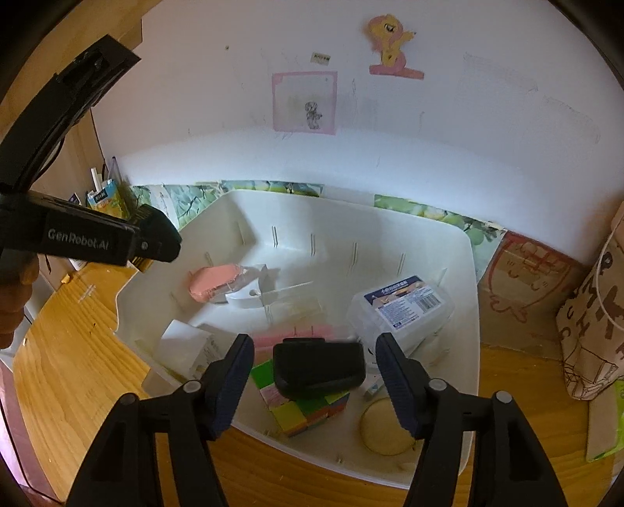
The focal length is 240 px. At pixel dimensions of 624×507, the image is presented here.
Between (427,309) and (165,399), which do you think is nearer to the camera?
(165,399)

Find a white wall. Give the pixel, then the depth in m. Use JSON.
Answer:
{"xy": [429, 156], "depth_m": 0.197}

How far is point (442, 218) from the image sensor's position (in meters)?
0.231

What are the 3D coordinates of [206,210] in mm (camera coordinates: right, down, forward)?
(-141, -85, 281)

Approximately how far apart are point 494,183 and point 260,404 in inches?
12.40

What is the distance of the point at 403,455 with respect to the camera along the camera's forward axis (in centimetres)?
14.6

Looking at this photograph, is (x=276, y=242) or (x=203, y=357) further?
(x=276, y=242)

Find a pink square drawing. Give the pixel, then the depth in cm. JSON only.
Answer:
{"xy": [304, 102], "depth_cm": 20.2}

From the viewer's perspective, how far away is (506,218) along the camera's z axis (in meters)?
0.198

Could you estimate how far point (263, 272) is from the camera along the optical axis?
29.5 cm

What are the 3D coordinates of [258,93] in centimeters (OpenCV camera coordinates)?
(-6.4, -20.4, 20.7)

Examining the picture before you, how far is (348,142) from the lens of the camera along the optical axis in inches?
8.64

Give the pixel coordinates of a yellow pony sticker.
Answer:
(390, 43)

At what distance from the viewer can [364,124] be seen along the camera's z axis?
200 millimetres

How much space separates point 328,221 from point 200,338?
0.197 meters

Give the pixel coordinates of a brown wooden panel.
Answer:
[74, 156]

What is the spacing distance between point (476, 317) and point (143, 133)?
530 mm

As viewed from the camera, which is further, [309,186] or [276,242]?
[276,242]

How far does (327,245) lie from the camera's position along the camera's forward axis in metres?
0.316

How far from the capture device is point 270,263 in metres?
0.327

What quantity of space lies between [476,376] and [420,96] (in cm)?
23.1
